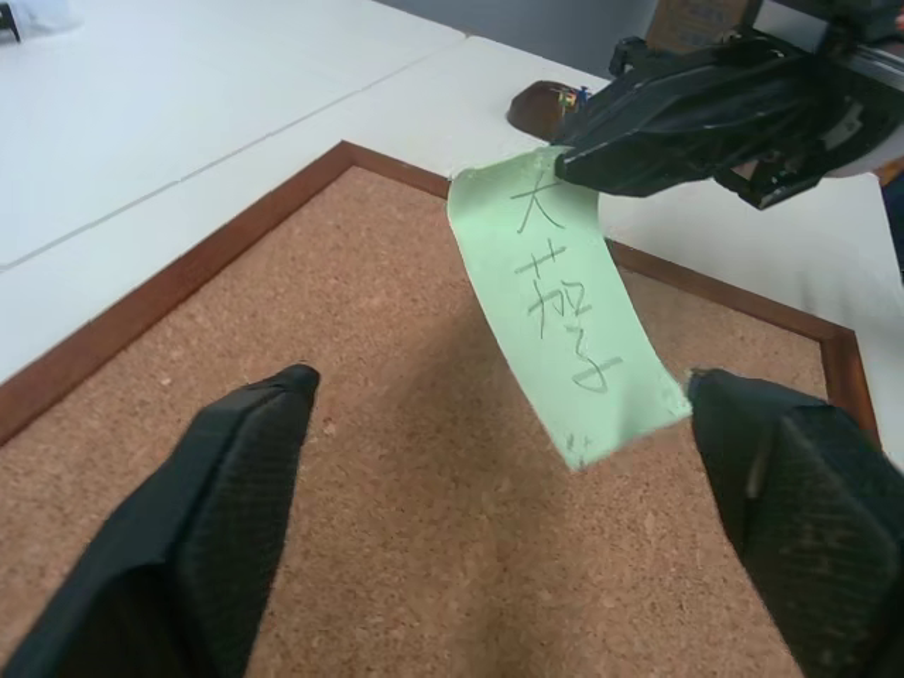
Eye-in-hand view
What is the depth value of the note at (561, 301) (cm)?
I'd estimate 13.4 cm.
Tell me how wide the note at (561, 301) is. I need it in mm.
I'd say 35 mm.
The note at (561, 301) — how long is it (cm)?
7.6 cm, roughly.
